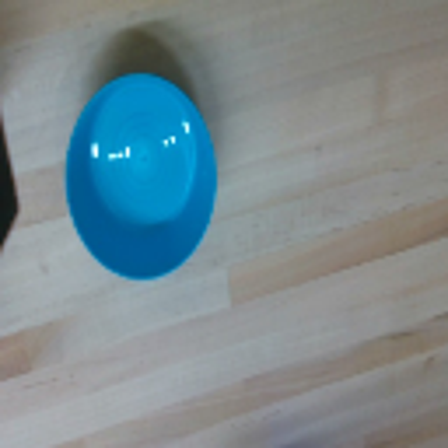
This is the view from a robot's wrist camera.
**Give me the width of the blue bowl near column 141, row 176, please. Use cm. Reply in plain English.**
Just about 11.8 centimeters.

**If I'm looking through this camera, how far away is the blue bowl near column 141, row 176? Use cm. Reply in plain English.**
Around 37.7 centimeters.

